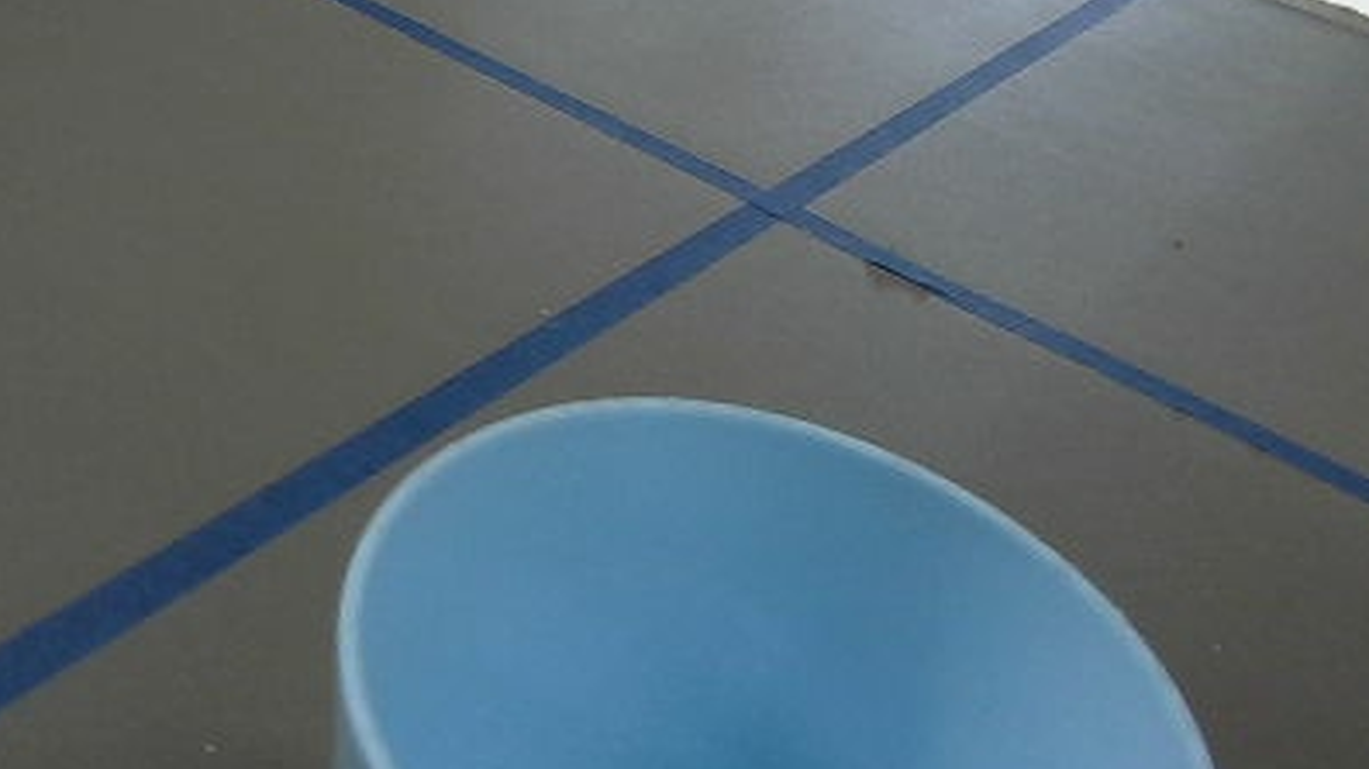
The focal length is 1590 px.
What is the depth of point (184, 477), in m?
0.276
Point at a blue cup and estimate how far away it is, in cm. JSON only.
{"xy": [808, 587], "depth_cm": 18.0}
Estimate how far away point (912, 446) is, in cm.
32.8
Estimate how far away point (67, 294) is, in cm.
31.6
